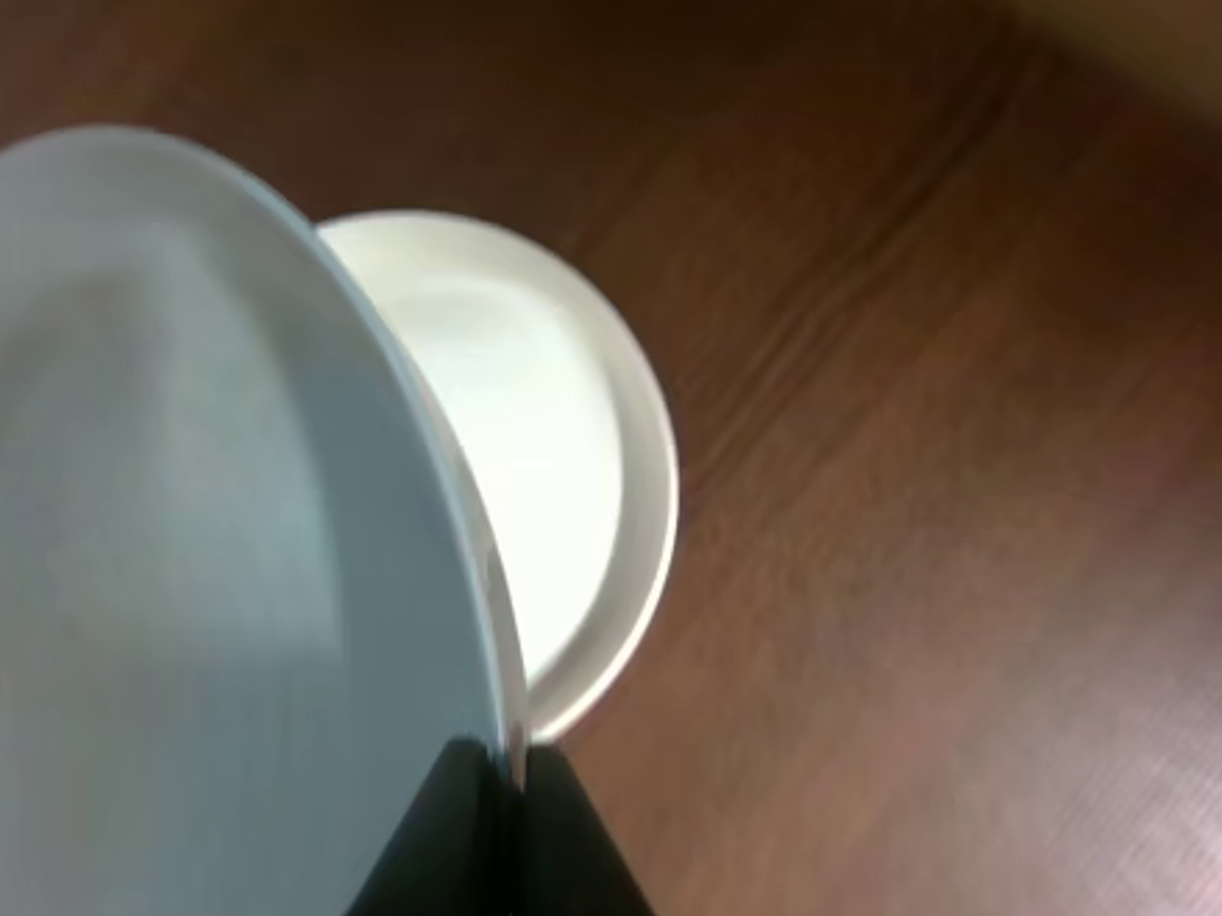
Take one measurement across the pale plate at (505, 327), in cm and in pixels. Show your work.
Physical size ≈ 15.2 cm
Edges: (450, 215), (632, 649)
Apparent size = √((632 - 450)² + (649 - 215)²) = 471 px
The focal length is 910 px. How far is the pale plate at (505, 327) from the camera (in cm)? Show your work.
Depth = focal length × physical size / apparent size = 910 × 15.2 / 471 = 29.4 cm
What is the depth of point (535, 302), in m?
0.302
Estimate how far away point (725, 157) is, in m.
0.311
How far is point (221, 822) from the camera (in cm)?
12.2
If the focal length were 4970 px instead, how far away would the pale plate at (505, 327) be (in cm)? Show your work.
Depth = focal length × physical size / apparent size = 4970 × 15.2 / 471 = 160.4 cm
